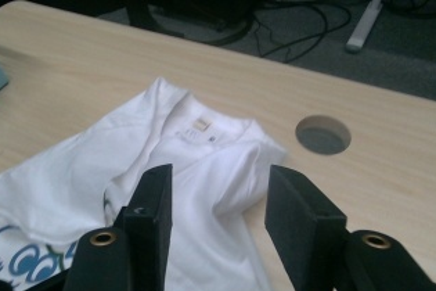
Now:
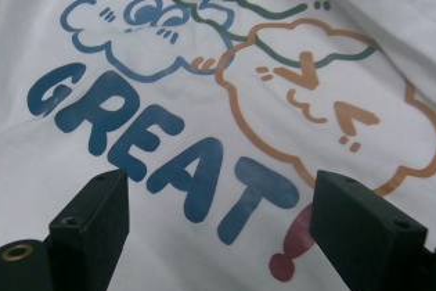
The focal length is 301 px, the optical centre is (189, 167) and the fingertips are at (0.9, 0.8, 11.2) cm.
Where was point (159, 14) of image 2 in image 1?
[36, 264]
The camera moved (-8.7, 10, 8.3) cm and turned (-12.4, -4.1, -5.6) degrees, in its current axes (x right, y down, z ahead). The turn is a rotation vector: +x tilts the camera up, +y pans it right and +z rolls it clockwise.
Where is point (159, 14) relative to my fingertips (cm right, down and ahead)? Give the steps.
In image 1: (36, 264)
Lens distortion: small
Corrected for the turn = (36, 264) rotated by (12.4, 4.1, 5.6) degrees = (62, 181)
Shift in y = 181 − 14 = 167 px
Pixels from centre = 181 − 167 = 14 px
Depth = (focal length × move down − pixels from centre × move ahead) / shift = (301 × 10 − 14 × 8.3) / 167 = (3010 − 116.2) / 167 = 2893.8 / 167 = 17.3 cm
Right of the camera = (x − centre x) × depth / focal length = (159 − 189) × 17.3 / 301 = -1.7 cm
Down from the camera = (y − centre y) × depth / focal length = (14 − 167) × 17.3 / 301 = -8.8 cm
From the fingertips = (right, down, depth) − fingertips = (-1.7, -8.8, 17.3) − (0.9, 0.8, 11.2) = (-2.6, -9.6, 6.1) cm
If I closed now, would that point be between the fingertips? no
